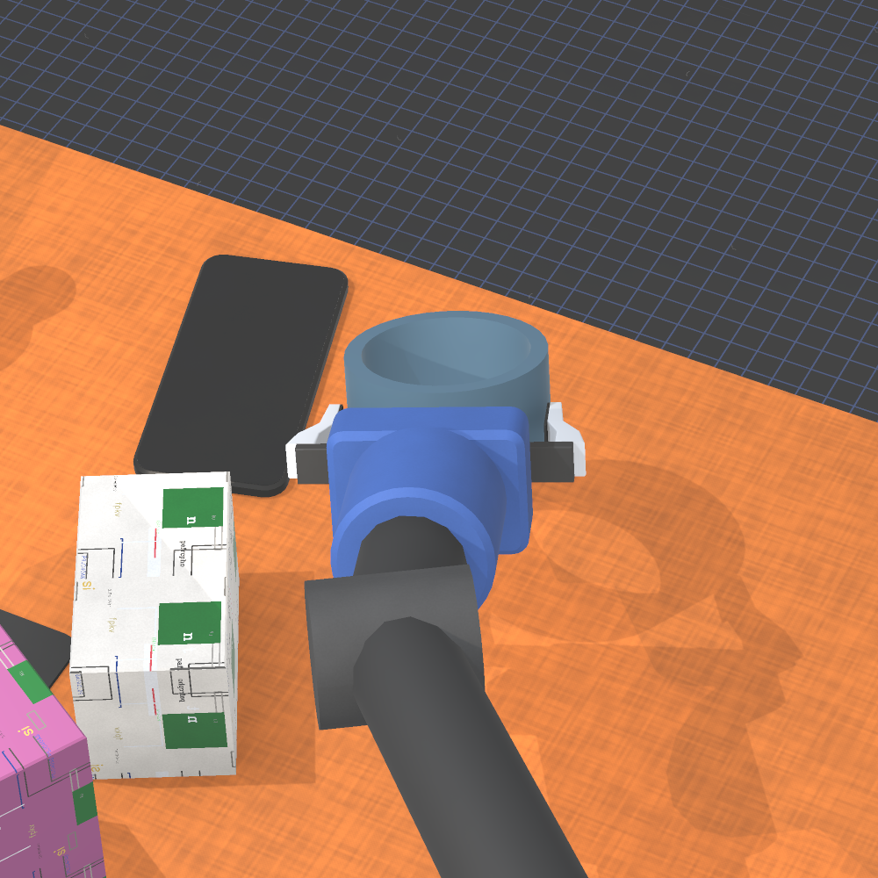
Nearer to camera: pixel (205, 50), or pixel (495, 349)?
Pixel (495, 349)
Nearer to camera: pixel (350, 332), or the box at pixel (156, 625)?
The box at pixel (156, 625)
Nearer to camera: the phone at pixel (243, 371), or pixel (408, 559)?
Pixel (408, 559)
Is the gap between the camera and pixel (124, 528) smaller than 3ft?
No
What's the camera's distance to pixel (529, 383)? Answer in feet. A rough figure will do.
5ft
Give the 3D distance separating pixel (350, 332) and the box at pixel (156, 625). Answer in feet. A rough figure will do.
1ft
